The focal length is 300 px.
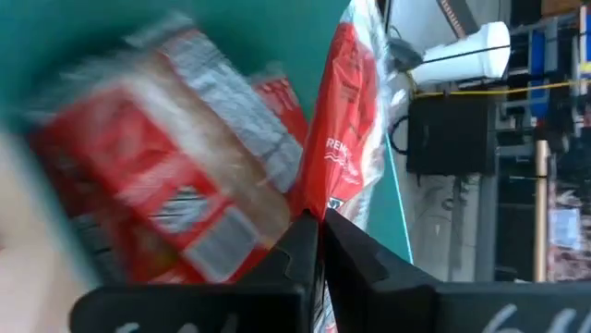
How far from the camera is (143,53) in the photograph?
15.8cm

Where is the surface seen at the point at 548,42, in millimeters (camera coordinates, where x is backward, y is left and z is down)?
(-2984, -2610, -1261)

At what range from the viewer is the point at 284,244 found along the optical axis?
2.97 inches

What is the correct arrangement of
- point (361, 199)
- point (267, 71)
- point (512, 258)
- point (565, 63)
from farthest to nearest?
1. point (565, 63)
2. point (512, 258)
3. point (267, 71)
4. point (361, 199)

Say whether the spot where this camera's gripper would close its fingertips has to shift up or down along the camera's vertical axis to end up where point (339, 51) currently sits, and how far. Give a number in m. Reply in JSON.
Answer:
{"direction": "up", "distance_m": 0.062}

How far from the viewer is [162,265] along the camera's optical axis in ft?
0.481

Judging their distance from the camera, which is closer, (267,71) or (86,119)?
(86,119)

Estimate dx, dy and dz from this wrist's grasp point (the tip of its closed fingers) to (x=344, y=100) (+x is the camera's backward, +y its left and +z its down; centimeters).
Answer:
(-0.2, -1.0, -4.3)

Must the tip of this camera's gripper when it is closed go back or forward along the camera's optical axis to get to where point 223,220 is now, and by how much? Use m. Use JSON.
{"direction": "forward", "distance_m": 0.052}

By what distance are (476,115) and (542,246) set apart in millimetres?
1150

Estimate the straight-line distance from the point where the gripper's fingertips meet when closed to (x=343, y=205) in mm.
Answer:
11

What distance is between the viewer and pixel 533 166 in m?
2.438

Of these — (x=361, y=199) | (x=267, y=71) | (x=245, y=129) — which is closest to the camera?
(x=361, y=199)

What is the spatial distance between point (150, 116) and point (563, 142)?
10.781ft

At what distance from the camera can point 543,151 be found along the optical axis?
2388 mm

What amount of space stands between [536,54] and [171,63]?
4028 millimetres

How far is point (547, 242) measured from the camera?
2275 mm

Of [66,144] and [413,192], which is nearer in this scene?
[66,144]

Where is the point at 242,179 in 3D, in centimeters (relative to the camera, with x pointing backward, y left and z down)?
(-17.0, 2.8, 0.7)

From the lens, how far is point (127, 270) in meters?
0.152

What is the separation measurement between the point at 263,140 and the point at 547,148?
120.31 inches

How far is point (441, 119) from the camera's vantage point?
7.586 ft

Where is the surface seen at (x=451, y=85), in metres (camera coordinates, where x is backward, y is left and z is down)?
(-2.657, -1.437, -0.730)

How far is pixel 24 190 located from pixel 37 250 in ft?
0.121

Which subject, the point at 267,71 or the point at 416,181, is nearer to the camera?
the point at 267,71

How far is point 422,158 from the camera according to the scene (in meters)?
2.371

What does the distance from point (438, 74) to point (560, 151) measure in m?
1.193
